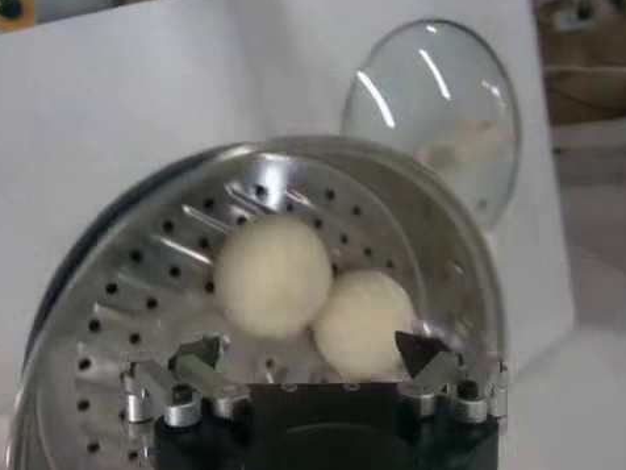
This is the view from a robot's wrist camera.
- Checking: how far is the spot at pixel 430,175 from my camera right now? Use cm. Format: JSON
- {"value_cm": 26.1}
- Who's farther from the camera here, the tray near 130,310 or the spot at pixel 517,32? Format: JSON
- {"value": "spot at pixel 517,32"}
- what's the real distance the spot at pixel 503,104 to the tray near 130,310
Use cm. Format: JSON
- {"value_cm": 55.3}
